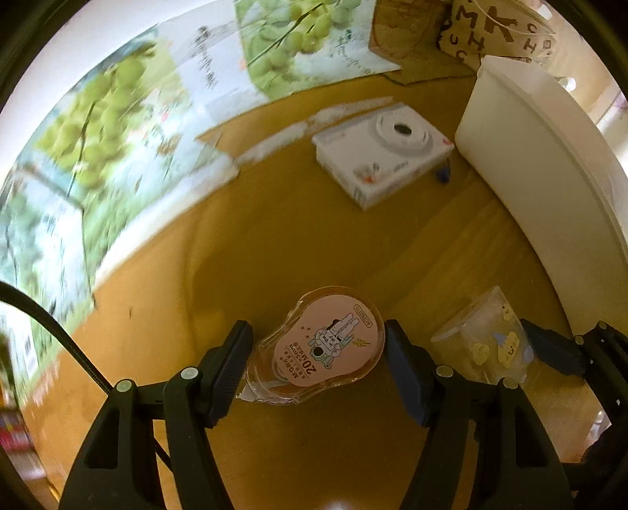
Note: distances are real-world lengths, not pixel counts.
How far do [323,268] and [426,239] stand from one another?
6.6 cm

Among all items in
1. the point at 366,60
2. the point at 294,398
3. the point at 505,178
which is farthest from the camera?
the point at 366,60

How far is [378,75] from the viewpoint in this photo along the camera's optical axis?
0.190 metres

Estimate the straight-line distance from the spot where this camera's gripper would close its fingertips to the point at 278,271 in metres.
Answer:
0.036

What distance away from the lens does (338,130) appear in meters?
0.138

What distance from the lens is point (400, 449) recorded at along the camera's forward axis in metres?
0.100

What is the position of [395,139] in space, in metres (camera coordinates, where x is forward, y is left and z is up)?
(0.131, -0.051, 0.077)

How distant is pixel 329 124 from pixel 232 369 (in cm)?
17.3

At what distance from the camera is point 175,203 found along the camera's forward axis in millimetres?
144

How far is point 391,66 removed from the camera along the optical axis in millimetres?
192

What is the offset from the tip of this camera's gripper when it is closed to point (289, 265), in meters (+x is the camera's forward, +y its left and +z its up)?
(0.001, 0.014, 0.033)

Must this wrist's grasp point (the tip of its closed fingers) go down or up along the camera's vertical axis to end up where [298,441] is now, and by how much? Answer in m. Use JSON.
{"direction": "down", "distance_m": 0.061}

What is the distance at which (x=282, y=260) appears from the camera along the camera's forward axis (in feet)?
0.434

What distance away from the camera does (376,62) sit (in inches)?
7.66

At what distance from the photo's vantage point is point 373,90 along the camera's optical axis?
0.591 feet

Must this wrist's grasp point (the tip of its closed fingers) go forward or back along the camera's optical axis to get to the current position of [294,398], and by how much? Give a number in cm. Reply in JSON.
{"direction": "back", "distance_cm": 3.2}

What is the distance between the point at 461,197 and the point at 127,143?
0.275 metres

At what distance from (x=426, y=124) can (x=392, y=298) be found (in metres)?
0.124

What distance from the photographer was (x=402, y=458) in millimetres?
98

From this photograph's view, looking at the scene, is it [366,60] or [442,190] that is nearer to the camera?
[442,190]

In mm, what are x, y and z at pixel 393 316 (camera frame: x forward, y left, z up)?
(123, -43, -29)

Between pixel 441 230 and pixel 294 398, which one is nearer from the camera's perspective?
pixel 294 398

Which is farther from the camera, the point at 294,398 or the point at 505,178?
the point at 505,178

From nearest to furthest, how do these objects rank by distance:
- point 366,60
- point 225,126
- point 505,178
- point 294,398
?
point 294,398, point 505,178, point 225,126, point 366,60

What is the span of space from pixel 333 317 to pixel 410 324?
0.152 ft

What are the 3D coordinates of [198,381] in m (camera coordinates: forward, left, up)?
(0.070, 0.041, -0.042)

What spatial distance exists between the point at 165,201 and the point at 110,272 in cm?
6.8
